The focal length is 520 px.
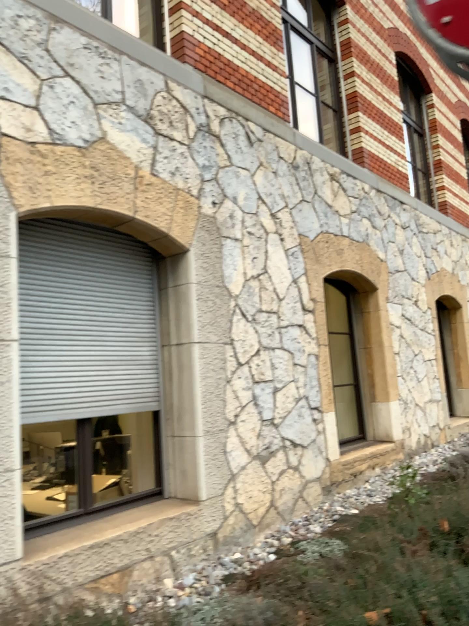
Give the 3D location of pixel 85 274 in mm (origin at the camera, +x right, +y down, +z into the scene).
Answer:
(-1016, -222, 3594)

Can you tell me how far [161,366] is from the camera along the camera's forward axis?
157 inches

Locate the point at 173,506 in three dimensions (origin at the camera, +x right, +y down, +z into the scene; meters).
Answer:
(-0.41, 1.36, 3.56)

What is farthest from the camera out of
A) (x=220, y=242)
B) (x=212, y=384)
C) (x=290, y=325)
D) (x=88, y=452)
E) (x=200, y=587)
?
(x=290, y=325)

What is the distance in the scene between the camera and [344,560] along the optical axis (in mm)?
2994

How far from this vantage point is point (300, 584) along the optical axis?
276 cm

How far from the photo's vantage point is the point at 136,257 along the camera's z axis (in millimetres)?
3982

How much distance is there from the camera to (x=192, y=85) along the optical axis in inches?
164

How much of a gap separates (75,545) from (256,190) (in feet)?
10.4

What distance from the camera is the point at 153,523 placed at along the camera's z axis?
3.28 meters

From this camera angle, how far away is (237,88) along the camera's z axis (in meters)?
4.73

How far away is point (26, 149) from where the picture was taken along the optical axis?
117 inches

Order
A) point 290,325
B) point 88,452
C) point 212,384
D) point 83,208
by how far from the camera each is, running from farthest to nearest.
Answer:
point 290,325, point 212,384, point 88,452, point 83,208

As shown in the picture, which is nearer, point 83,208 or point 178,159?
point 83,208

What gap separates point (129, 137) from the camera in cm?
359

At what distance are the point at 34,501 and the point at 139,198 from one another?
2058mm

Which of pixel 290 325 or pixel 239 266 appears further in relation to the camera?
pixel 290 325

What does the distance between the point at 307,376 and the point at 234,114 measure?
2.44m

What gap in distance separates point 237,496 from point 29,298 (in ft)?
6.82

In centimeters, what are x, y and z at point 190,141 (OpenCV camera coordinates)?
(-34, -128, 409)

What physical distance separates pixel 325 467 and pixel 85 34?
4059 millimetres

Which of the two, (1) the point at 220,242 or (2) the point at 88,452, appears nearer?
(2) the point at 88,452

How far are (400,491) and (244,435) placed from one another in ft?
3.93
